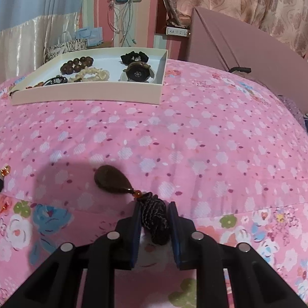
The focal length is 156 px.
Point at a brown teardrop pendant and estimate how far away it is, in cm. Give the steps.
Position in the image: (111, 180)
Edge pixels: (108, 192), (121, 171)
Span in pixels = √((121 − 108)² + (192 − 171)²) = 25 px
True span ≈ 2.2 cm
Distance = focal length × true span / span in pixels = 156 × 2.2 / 25 = 13.7 cm
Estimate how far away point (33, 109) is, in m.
0.204
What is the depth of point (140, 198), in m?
0.125
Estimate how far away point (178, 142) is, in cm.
17.2
